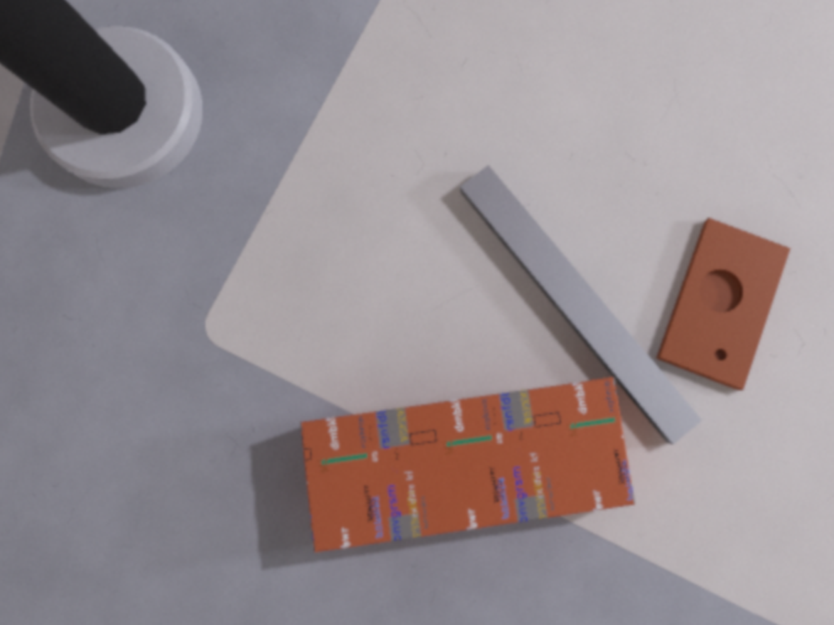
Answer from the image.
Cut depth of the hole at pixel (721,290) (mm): 6
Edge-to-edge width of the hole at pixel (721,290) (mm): 24
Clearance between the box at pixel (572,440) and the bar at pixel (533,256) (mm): 6
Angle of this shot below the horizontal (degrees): 81
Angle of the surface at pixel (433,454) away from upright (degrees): 90
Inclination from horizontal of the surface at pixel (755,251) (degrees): 0
